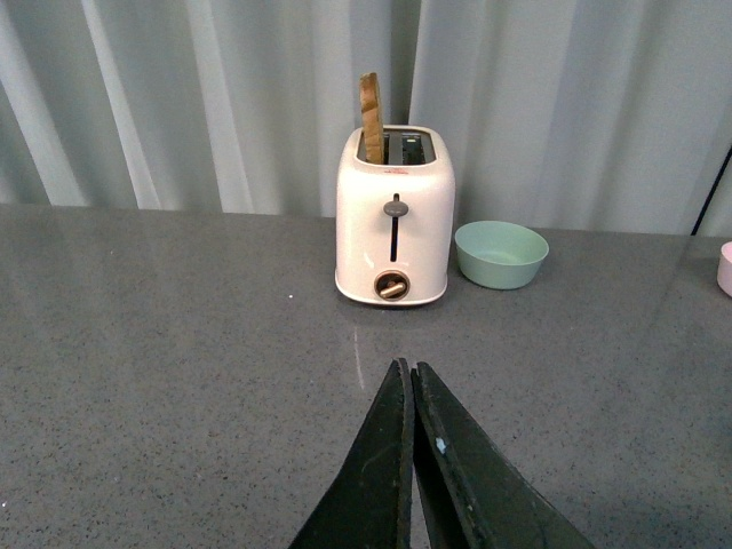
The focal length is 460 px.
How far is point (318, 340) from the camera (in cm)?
49.4
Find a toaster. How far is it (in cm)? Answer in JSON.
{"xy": [395, 205], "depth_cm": 44.5}
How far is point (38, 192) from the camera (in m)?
0.81
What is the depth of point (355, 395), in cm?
42.6
